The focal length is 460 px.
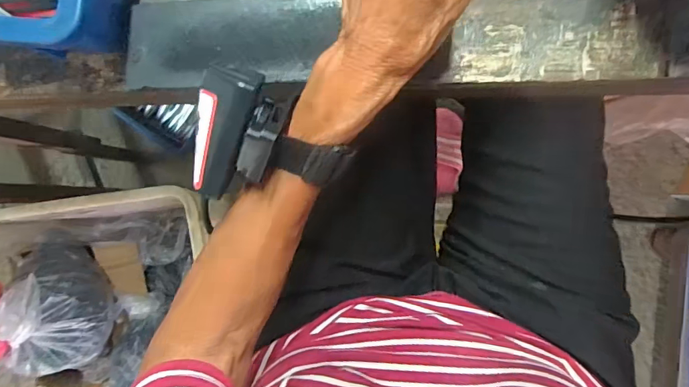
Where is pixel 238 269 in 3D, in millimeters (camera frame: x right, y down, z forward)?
(-62, 44, 260)

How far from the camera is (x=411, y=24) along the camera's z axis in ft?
0.75

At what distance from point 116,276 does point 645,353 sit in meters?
1.00

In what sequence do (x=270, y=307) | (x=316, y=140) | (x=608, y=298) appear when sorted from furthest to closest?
(x=608, y=298) > (x=270, y=307) > (x=316, y=140)

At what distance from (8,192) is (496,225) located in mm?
694

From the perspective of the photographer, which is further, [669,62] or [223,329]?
[669,62]

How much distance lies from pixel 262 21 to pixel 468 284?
264 millimetres

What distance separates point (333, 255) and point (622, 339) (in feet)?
0.75

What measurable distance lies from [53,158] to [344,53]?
0.98m

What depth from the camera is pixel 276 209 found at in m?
0.26

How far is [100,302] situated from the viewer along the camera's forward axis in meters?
0.66

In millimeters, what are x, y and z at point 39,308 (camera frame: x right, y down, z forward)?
(-429, 161, 612)

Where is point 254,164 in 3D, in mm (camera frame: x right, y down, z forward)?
(-49, -15, 241)

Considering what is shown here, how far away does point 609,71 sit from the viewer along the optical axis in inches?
12.27

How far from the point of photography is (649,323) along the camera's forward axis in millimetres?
916

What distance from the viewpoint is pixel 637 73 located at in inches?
12.22

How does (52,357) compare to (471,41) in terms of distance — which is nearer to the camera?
(471,41)

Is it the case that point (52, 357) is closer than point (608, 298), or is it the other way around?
point (608, 298)

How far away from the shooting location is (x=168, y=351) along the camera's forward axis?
0.25 m

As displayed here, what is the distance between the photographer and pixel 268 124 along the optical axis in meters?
0.24

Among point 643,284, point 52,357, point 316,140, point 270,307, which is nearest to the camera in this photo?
point 316,140

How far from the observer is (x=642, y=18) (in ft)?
1.03

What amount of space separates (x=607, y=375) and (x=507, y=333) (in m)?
0.08
